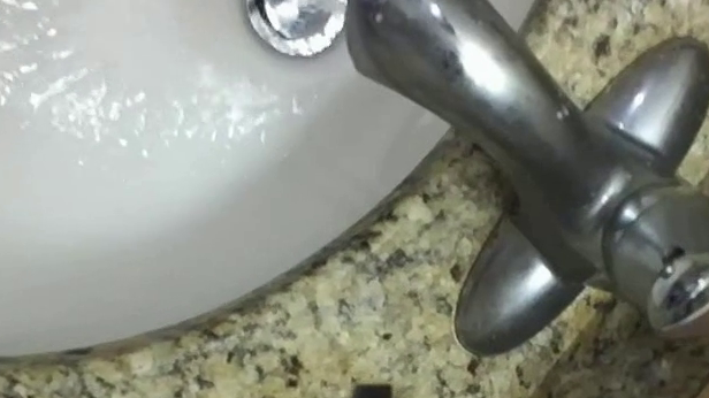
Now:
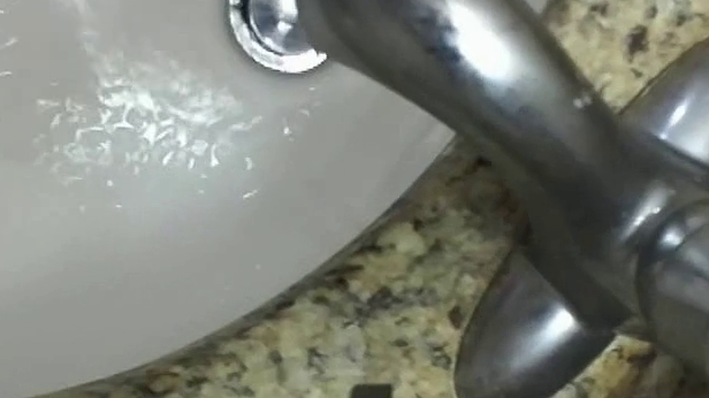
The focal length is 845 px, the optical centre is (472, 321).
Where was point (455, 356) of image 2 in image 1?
[455, 304]
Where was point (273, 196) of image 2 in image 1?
[308, 176]
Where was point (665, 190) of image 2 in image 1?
[624, 175]
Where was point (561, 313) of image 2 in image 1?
[540, 269]
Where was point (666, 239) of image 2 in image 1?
[625, 214]
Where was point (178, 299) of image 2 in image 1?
[232, 261]
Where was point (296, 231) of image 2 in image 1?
[326, 205]
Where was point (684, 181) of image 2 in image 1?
[639, 166]
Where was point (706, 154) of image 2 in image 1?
[656, 141]
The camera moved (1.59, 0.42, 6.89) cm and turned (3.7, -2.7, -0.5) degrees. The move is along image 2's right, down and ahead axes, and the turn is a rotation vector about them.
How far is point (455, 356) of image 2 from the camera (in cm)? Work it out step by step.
Match in image 1: (455, 304)
Lens distortion: small
Without the rotation = (455, 304) rotated by (-3.7, 2.7, 0.5) degrees = (495, 359)
Parallax in x = 495 − 455 = 40 px
Pixels from centre = 495 − 472 = 23 px
Depth = (focal length × move right − pixels from centre × move ahead) / parallax = (845 × 1.59 − 23 × 6.89) / 40 = (1343.55 − 158.47) / 40 = 1185.08 / 40 = 29.6 cm
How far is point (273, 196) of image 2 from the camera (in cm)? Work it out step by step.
Match in image 1: (308, 176)
Lens distortion: small
Without the rotation = (308, 176) rotated by (-3.7, 2.7, 0.5) degrees = (351, 231)
Parallax in x = 351 − 273 = 78 px
Pixels from centre = 351 − 472 = -121 px
Depth = (focal length × move right − pixels from centre × move ahead) / parallax = (845 × 1.59 − (-121) × 6.89) / 78 = (1343.55 − (-833.69)) / 78 = 2177.24 / 78 = 27.9 cm
